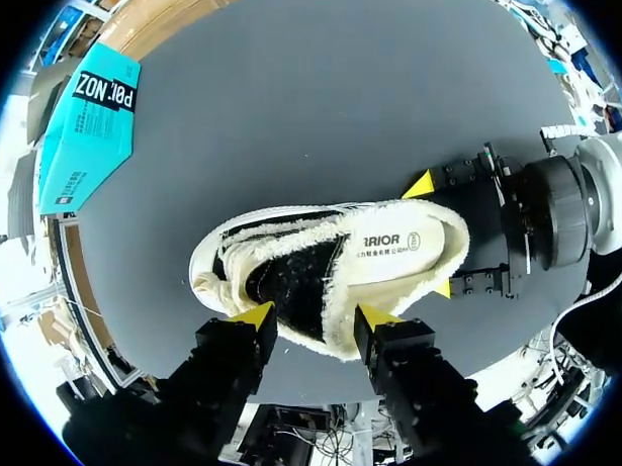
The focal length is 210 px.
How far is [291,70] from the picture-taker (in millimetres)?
191

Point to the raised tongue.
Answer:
(295, 279)

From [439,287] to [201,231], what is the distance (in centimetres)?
25.9

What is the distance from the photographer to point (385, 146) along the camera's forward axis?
0.617 ft

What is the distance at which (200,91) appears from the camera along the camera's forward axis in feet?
0.692

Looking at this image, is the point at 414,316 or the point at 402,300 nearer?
the point at 402,300

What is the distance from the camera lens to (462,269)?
188mm

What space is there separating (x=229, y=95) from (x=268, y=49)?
0.081 metres

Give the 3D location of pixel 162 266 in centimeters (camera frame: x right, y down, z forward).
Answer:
(-21.2, 4.9, 25.0)

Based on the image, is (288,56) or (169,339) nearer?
(288,56)

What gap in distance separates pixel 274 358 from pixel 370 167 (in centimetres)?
25.0

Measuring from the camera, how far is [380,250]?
16.5 cm

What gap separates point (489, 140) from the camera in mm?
165

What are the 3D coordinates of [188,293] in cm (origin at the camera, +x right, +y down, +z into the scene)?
(-16.5, 8.2, 24.6)

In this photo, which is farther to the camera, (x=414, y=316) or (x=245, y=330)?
(x=414, y=316)

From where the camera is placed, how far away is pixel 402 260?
0.540 feet

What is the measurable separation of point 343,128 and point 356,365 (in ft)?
0.878

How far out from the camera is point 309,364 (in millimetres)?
230
